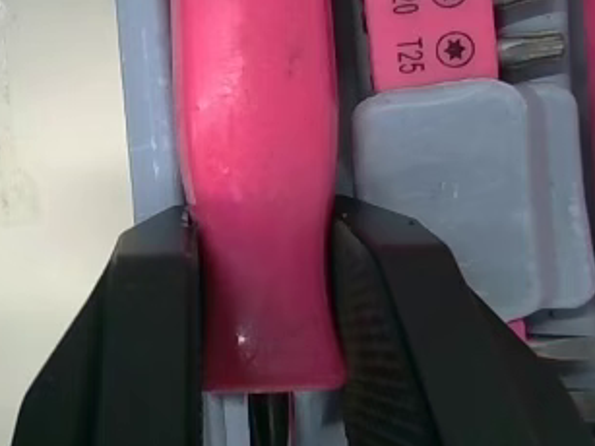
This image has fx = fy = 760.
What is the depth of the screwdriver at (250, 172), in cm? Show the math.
Real size ~ 1.8 cm
Opposite edges: (183, 176), (334, 169)
Size in the image = sqrt((334 - 183)**2 + (176 - 169)**2) = 151 px
Depth = focal length * real size / size in the image = 760 * 1.8 / 151 = 9.1 cm
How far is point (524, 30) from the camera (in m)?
0.099
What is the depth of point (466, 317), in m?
0.069
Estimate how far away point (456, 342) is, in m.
0.066
